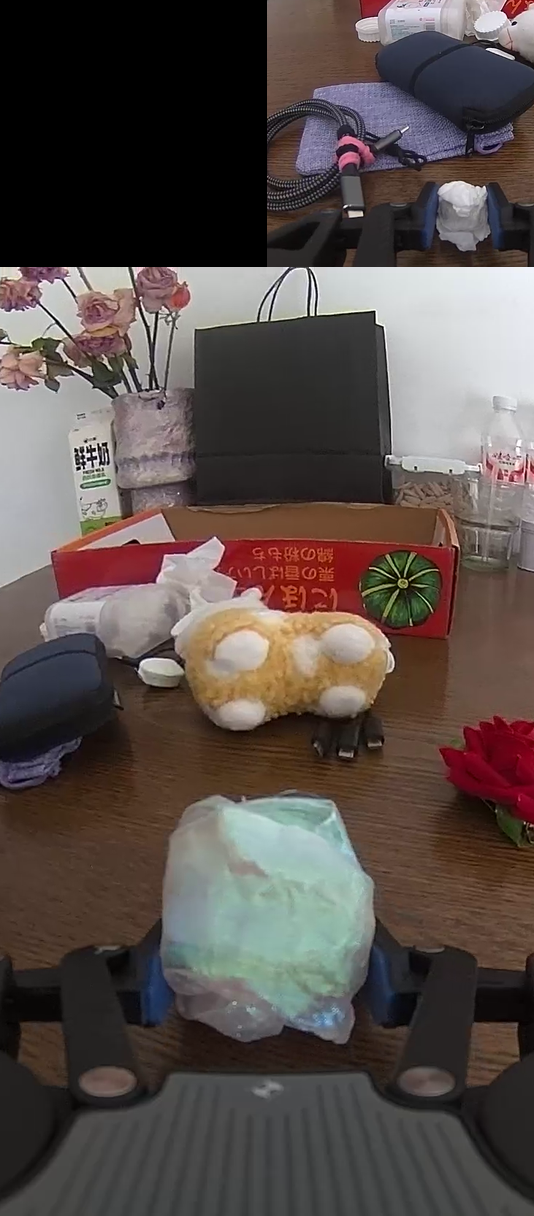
[request] Depth to the purple pouch seen at (372, 125), please. I need it in inches. Roughly is fine. Leave out the unit.
[reply] 9
[request] what's the gap in depth from the crumpled white tissue seen at (461, 210) to the navy case seen at (461, 78)
I need it in inches. Roughly is fine. Leave out the unit.
[reply] 3
[request] What is the range offset of the white bottle seen at (419, 21) behind pixel (470, 190)? I need it in inches. Roughly is fine. Leave out the unit.
[reply] 6
[request] What is the true 3D distance from the navy case seen at (461, 78) to the purple pouch seen at (372, 125)? I need it in inches. Roughly is fine. Leave out the unit.
[reply] 3
[request] Please report the distance between the lens and pixel (315, 33). I need it in inches. Roughly is fine. Leave out the unit.
[reply] 15
[request] Now find how far the white bottle seen at (419, 21) is from the crumpled white tissue seen at (461, 210). I need it in inches. Roughly is fine. Leave out the unit.
[reply] 8
[request] What is the distance between pixel (443, 257) and pixel (327, 146), measured point to point? I need it in inches. Roughly is fine. Leave out the unit.
[reply] 4
[request] Please give distance of pixel (488, 59) from pixel (470, 190). I need it in inches. Roughly is fine. Leave out the unit.
[reply] 5
